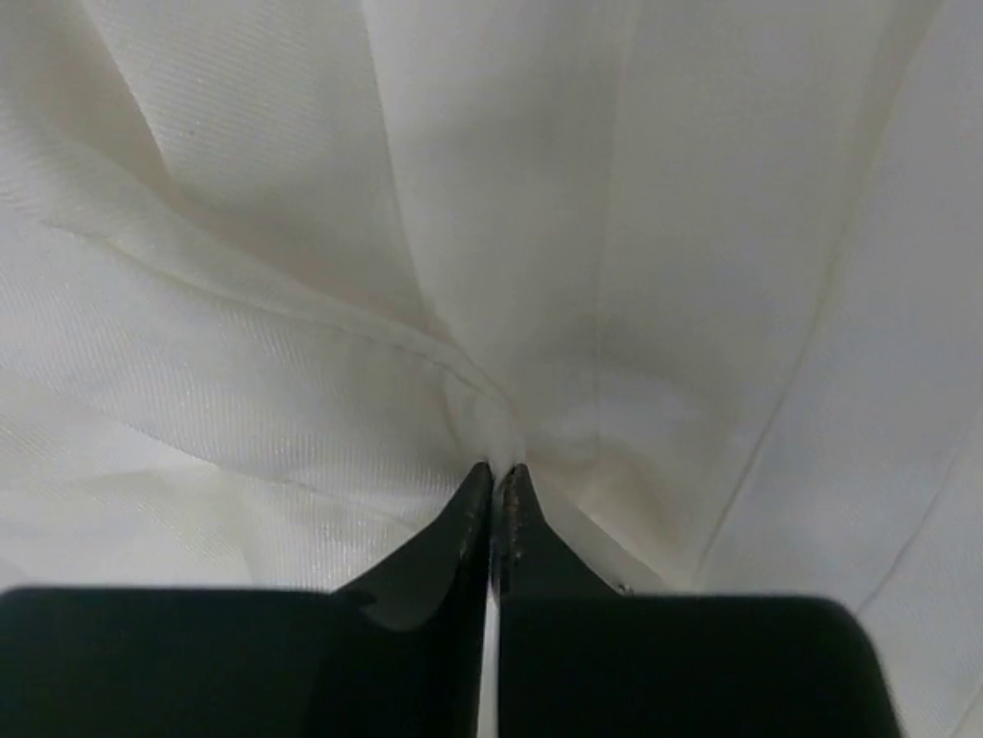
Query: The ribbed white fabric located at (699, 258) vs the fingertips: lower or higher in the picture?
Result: higher
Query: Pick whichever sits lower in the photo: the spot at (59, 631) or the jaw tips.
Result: the spot at (59, 631)
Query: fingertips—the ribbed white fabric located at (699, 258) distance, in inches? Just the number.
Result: 2.5
